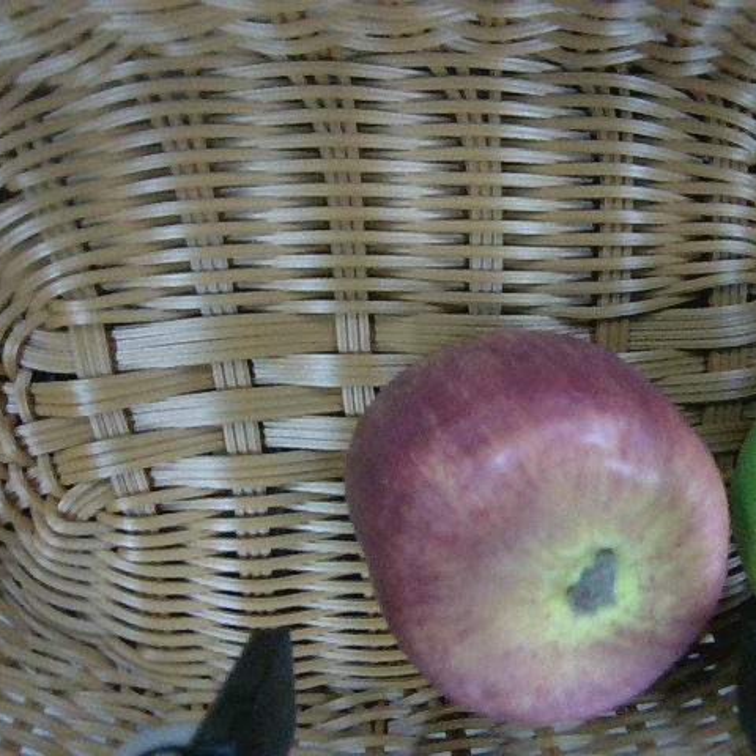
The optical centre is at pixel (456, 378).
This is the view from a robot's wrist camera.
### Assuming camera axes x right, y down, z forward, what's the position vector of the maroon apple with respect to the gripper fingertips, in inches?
[0.1, -1.4, -1.2]

